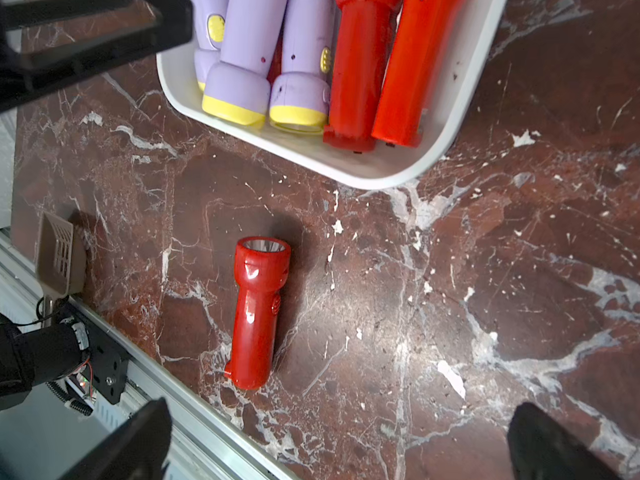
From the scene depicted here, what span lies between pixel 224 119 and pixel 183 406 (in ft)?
1.021

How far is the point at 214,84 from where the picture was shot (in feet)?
0.767

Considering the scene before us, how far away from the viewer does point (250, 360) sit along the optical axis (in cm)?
30.1

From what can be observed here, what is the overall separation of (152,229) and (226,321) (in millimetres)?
139

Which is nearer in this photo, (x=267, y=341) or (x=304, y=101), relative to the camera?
(x=304, y=101)

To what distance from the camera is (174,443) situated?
417 mm

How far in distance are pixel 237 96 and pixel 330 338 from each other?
0.191 meters

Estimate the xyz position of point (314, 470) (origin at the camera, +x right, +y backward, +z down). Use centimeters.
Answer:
(-0.4, -31.8, 19.0)

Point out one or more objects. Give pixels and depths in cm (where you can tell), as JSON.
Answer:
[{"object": "brown scoop", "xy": [58, 256], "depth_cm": 48.9}, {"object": "white storage box", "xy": [452, 92]}]

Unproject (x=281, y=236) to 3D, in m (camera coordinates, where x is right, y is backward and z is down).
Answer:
(-0.034, -0.312, -0.004)

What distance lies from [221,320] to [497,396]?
25.6 centimetres

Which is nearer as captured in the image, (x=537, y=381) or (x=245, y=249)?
(x=537, y=381)

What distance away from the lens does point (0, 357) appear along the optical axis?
41.5 cm

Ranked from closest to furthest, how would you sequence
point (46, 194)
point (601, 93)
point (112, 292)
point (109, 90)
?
point (601, 93) → point (109, 90) → point (112, 292) → point (46, 194)

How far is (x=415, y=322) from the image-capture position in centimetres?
25.6

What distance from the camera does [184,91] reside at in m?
0.278

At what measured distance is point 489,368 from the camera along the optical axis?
0.233 meters

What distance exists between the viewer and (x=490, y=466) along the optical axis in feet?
0.784
